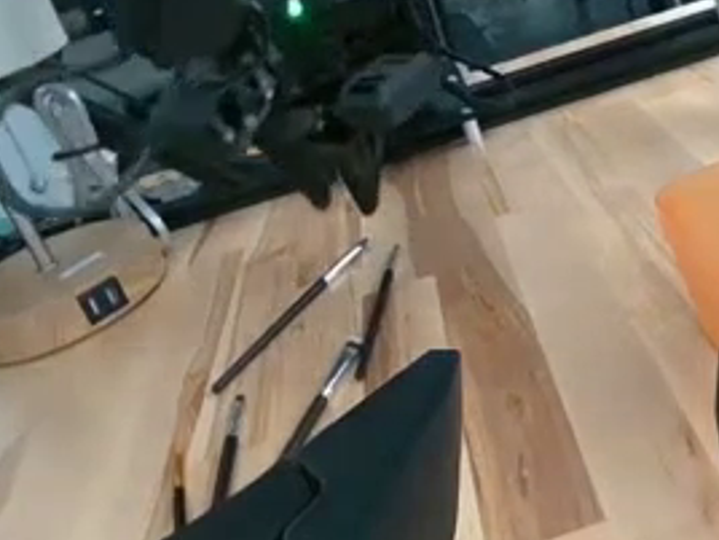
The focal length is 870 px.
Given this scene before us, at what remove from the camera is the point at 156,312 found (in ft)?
1.977

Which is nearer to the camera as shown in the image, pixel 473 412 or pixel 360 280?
pixel 473 412

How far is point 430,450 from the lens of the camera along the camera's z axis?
8.3 cm

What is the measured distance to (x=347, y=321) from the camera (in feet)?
1.637

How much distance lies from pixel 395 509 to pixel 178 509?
34.9cm

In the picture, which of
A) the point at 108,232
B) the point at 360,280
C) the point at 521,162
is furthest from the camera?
the point at 108,232

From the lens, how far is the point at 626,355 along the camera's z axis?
0.376 meters

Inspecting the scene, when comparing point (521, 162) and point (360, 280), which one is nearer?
point (360, 280)

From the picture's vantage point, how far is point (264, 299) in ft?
1.851

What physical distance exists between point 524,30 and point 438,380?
3.744m

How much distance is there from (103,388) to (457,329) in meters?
0.217

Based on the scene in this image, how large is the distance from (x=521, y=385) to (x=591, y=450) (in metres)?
0.059

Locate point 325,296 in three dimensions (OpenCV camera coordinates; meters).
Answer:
(-0.017, 0.016, 0.537)

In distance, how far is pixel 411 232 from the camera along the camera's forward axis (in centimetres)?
57.6

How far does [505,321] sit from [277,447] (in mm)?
125

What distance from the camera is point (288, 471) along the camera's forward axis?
7.5cm

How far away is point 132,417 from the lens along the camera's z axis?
49.0 cm

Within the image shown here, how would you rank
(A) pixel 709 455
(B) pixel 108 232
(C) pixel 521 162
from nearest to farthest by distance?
(A) pixel 709 455 → (C) pixel 521 162 → (B) pixel 108 232

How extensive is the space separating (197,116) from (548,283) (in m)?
0.197

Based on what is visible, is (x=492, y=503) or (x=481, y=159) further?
(x=481, y=159)

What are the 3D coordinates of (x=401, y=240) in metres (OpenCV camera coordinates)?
(0.029, -0.019, 0.568)

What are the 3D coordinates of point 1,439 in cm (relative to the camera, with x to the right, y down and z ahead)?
(-19.2, 9.2, 52.4)

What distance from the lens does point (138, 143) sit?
716mm
